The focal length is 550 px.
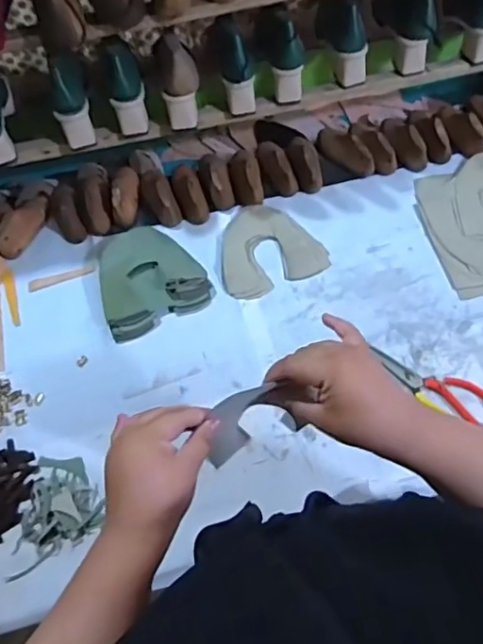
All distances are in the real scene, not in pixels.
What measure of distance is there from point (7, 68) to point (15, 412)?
2.561 feet

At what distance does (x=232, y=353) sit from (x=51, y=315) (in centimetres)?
31.6

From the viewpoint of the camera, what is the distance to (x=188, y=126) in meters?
0.945

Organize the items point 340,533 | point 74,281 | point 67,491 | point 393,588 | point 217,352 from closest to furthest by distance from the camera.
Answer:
point 393,588
point 340,533
point 67,491
point 217,352
point 74,281

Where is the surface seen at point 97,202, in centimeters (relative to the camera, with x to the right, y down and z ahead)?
(-25.4, -21.2, 99.5)

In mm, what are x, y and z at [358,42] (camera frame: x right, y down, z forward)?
(196, -462, 919)

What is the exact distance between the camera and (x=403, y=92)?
1.316m

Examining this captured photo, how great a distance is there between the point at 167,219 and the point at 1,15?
0.371 m

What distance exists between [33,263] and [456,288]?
0.720 m

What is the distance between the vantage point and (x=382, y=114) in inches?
52.10

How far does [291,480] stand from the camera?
0.733 metres

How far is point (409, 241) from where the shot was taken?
0.910 meters

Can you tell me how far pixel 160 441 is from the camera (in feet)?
1.508

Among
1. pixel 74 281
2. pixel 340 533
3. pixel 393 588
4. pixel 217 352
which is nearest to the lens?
pixel 393 588

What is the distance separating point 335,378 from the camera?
0.447 meters

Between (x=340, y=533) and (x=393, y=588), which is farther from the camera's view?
(x=340, y=533)

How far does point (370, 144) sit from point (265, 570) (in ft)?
2.731

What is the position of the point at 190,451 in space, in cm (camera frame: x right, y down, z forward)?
(-4.4, 11.3, 48.1)

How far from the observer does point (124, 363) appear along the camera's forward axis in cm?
85.7

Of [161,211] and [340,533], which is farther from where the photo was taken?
[161,211]

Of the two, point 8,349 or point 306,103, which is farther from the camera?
point 306,103

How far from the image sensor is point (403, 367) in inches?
31.35

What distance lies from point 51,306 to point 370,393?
2.162ft
